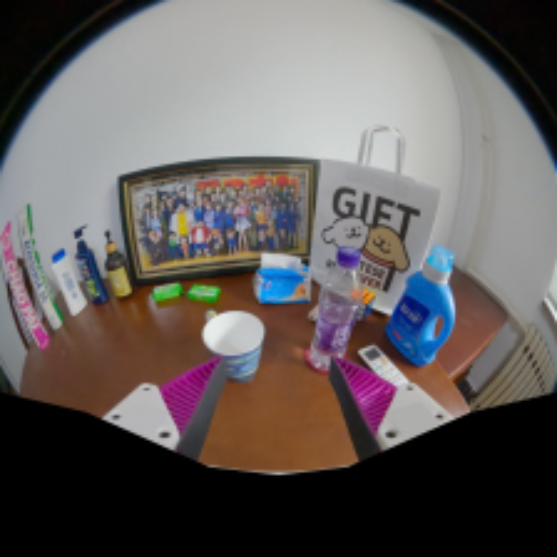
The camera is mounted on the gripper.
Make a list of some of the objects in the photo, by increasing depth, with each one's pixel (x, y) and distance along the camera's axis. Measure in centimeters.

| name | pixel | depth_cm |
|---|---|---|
| clear plastic bottle | [339, 299] | 28.3 |
| blue detergent bottle | [428, 297] | 32.6 |
| white blue paper cup | [237, 336] | 35.7 |
| white remote control | [371, 356] | 38.9 |
| white gift bag | [389, 217] | 41.7 |
| amber pump bottle | [115, 264] | 46.5 |
| small green packet | [170, 292] | 53.8 |
| small green packet | [197, 292] | 53.9 |
| blue tissue pack | [289, 284] | 54.7 |
| framed group photo | [185, 220] | 56.0 |

